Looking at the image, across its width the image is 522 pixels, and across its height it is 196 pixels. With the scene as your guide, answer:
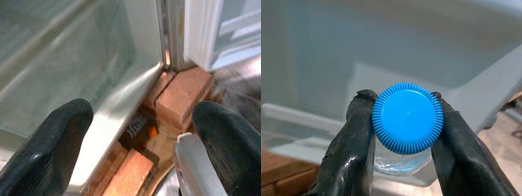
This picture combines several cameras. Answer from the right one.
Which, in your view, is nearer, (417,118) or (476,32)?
(417,118)

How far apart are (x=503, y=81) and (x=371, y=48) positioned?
0.607 ft

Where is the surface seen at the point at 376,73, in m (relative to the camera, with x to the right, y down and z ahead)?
(-0.027, -0.041, 0.284)

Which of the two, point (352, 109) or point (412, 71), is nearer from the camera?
point (352, 109)

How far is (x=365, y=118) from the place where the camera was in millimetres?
72

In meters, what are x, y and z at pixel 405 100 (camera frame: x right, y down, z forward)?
(0.006, 0.001, 0.074)

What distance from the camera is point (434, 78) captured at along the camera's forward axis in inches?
10.76

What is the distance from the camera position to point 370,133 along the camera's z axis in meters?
0.067

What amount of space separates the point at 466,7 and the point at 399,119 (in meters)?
0.150

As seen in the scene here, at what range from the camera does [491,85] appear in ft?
0.711

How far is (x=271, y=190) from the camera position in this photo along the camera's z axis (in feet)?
1.374

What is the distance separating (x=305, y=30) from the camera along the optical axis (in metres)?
0.246

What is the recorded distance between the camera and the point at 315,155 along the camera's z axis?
0.319 meters

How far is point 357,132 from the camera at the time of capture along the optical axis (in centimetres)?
6.4

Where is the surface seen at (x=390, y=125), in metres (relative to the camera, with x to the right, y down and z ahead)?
(-0.001, 0.012, 0.071)

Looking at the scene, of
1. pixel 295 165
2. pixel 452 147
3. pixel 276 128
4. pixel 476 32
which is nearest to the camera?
pixel 452 147

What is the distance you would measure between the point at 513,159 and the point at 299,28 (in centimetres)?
115.0

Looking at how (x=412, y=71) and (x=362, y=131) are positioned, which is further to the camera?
(x=412, y=71)

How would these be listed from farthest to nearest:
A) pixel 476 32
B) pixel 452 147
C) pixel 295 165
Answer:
1. pixel 295 165
2. pixel 476 32
3. pixel 452 147

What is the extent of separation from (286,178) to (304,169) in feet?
0.134

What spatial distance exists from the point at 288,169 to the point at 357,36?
1.220ft

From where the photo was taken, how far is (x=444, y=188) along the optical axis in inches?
2.86
